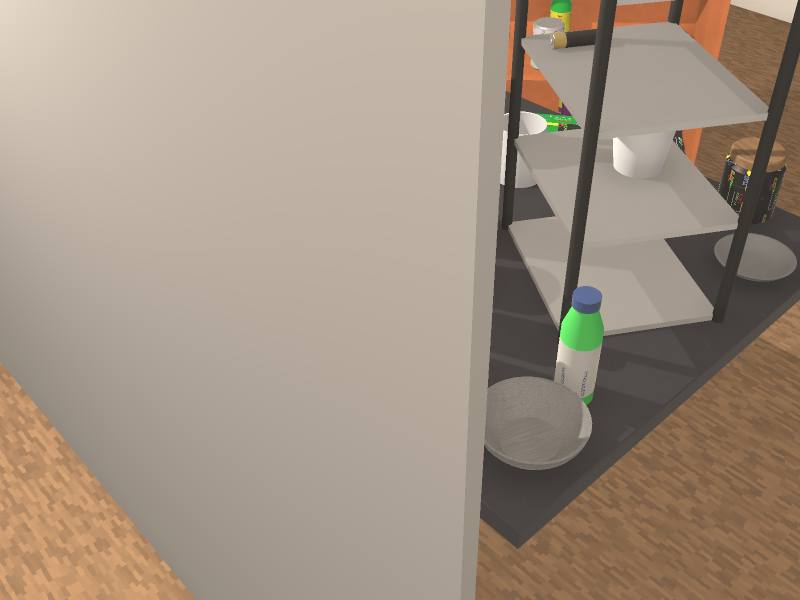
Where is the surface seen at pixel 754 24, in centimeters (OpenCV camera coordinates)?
(160.0, -124.3, 392.8)

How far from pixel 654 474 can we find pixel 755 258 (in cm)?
93.4

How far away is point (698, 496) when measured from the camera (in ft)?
6.344

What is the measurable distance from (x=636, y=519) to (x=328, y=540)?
1.092 meters

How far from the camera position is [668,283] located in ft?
3.705

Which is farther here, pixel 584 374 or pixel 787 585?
pixel 787 585

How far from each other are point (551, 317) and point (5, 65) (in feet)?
2.494

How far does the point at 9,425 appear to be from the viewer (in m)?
2.142

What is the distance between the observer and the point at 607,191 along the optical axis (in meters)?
1.048

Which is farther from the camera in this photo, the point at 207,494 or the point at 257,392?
the point at 207,494

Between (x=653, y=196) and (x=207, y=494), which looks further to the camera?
(x=207, y=494)

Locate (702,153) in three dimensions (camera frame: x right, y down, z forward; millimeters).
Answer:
(1067, -517, 3069)

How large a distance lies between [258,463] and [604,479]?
44.59 inches

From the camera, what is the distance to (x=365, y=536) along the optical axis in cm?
90.5

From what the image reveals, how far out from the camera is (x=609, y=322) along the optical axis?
3.520ft

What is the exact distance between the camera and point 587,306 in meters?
0.891

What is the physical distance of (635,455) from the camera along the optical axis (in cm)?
202.7
